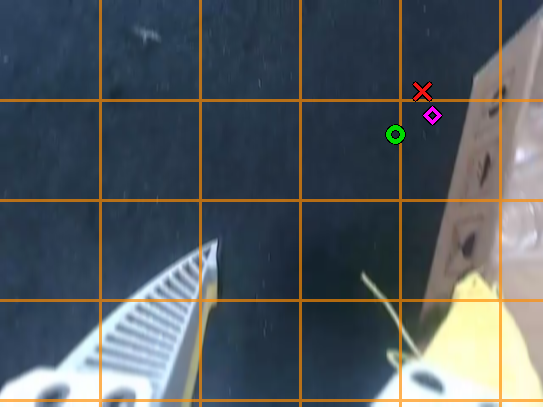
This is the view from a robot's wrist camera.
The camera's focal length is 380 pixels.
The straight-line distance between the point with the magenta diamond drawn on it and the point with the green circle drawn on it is 2.1 cm.
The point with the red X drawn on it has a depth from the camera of 19.7 cm.
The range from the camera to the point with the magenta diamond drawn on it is 19.5 cm.
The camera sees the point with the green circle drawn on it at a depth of 19.3 cm.
